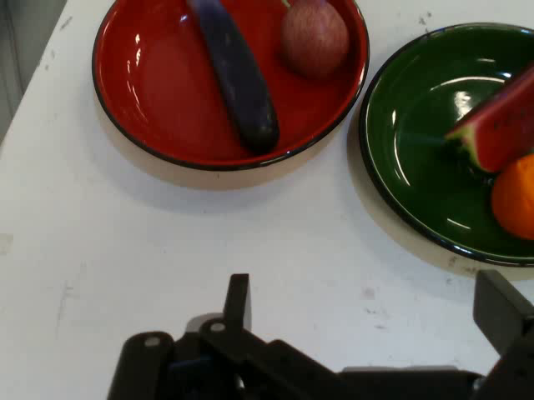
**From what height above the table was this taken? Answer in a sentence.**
The camera is at 38.9 cm.

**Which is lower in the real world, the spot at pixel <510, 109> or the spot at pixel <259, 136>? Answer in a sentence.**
It's the spot at pixel <259, 136>.

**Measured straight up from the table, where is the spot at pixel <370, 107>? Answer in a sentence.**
It's 3.0 cm up.

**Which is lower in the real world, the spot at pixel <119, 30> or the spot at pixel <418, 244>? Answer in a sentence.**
It's the spot at pixel <418, 244>.

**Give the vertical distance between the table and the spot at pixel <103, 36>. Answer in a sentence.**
It's 3.8 cm up.

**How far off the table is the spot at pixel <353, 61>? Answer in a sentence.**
It's 2.6 cm up.

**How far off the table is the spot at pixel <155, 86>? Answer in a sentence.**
It's 0.0 cm up.

